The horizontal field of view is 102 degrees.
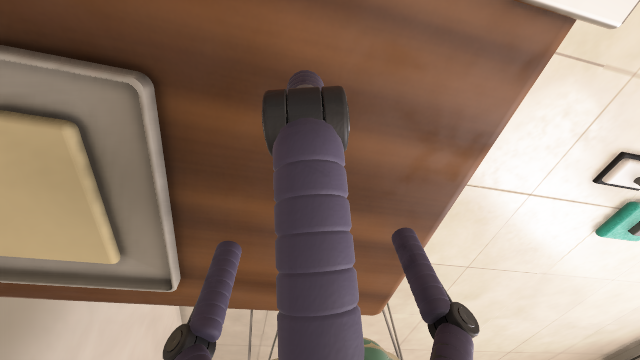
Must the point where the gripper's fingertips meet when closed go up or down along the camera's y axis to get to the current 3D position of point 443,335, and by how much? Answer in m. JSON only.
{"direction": "down", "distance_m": 0.049}

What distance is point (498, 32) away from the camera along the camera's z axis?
4.65 inches

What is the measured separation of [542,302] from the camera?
6.360ft

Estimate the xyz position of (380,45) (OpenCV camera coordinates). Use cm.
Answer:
(2.7, -6.1, 11.8)

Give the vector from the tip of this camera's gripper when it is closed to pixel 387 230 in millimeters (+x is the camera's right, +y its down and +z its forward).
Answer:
(52, 25, 58)

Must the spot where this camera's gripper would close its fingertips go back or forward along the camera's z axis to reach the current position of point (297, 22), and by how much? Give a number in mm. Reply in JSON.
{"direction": "back", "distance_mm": 21}

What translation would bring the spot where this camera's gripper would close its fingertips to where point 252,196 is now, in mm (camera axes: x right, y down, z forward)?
(-39, -1, 31)

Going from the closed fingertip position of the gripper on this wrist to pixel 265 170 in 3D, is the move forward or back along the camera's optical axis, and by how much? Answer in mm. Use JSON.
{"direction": "forward", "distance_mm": 21}

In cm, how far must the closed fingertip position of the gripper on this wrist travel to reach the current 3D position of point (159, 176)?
8.4

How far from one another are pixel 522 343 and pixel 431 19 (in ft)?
10.728

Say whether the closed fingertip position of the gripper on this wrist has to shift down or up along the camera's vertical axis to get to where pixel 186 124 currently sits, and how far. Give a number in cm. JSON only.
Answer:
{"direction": "up", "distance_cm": 4.0}

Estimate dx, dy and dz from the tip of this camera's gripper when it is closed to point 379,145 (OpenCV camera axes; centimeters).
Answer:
(3.7, -3.1, 1.6)

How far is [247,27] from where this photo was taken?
0.111 m

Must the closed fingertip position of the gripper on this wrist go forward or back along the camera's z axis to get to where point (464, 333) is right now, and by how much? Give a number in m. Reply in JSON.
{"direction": "back", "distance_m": 0.031}

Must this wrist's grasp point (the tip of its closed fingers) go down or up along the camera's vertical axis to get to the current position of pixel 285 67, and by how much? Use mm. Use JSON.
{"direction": "up", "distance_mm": 64}

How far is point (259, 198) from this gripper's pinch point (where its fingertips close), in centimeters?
4.8

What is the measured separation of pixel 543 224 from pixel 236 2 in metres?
1.850

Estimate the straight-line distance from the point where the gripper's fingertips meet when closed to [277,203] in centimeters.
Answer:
8.8

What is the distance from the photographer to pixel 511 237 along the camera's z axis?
1.472 metres

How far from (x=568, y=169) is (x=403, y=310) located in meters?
1.314
